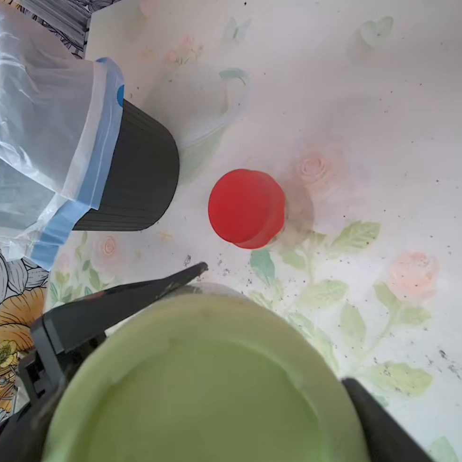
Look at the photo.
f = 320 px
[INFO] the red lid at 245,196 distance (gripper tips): 20.9 centimetres
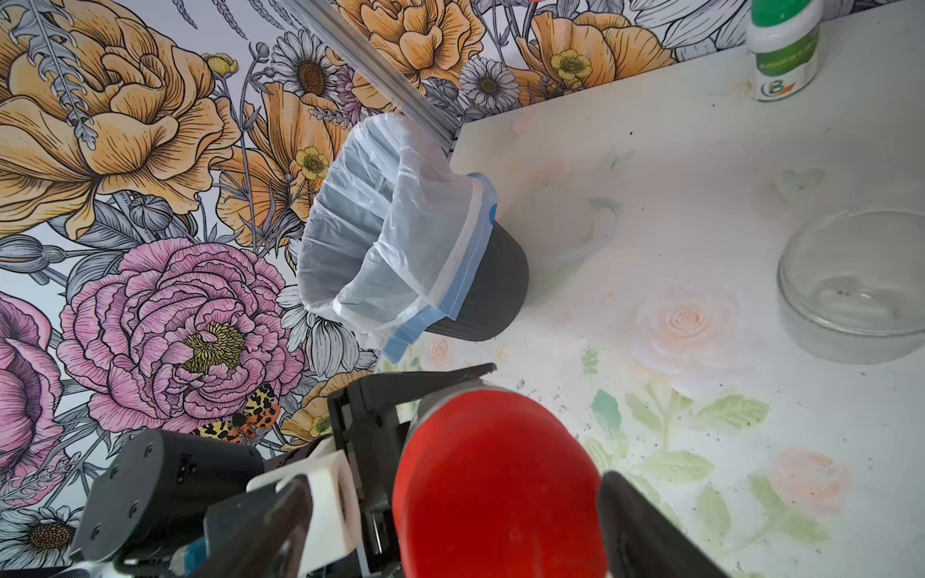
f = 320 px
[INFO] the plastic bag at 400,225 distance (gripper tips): 23.8 centimetres
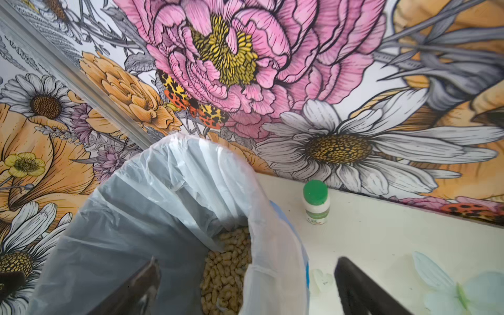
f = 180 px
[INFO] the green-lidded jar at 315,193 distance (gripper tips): 23.7 centimetres
